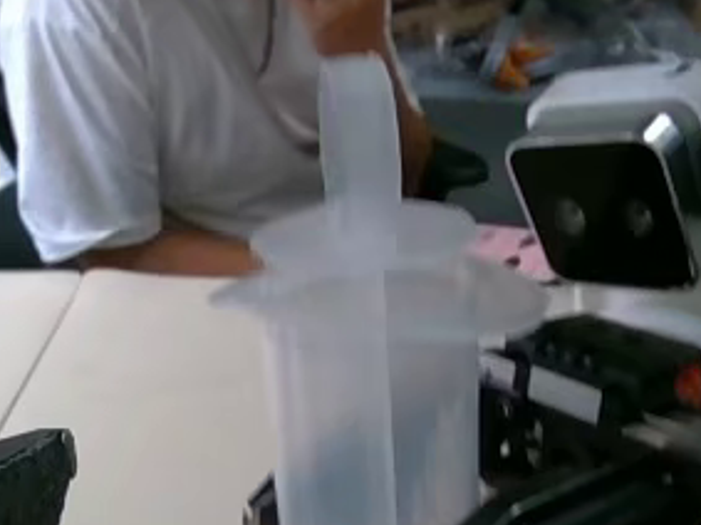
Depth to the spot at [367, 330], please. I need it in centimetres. 16.0 centimetres
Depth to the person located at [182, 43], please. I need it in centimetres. 89.8 centimetres
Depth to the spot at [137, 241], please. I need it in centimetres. 89.0 centimetres
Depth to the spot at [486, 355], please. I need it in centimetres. 22.7 centimetres
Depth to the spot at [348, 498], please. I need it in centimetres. 16.8 centimetres
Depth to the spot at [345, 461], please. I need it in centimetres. 16.6 centimetres
